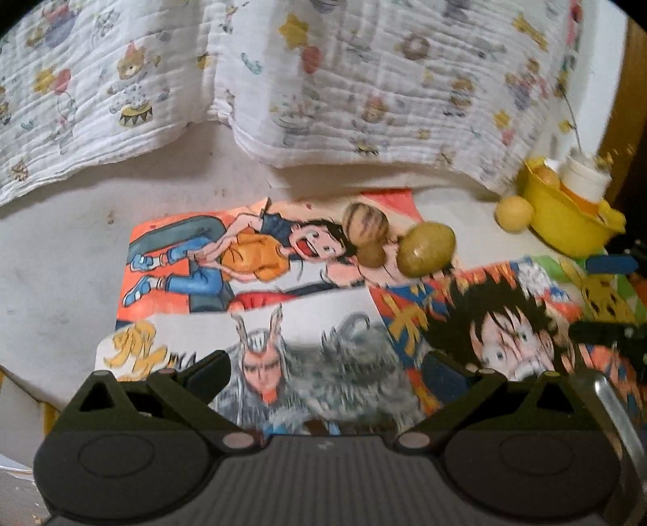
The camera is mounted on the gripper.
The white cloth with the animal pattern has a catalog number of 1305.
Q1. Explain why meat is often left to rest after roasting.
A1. Resting helps the meat hold on to its juices when it is cut.

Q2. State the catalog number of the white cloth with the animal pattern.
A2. Its catalog number is 1305.

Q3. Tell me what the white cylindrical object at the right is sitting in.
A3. In the yellow container.

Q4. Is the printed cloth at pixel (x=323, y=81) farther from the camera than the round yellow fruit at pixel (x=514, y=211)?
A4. No.

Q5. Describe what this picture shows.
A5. A black gripper is in front of a pale surface with colorful cartoon prints, some rounded fruit-like objects, a yellow container and a white cloth patterned with little animals.

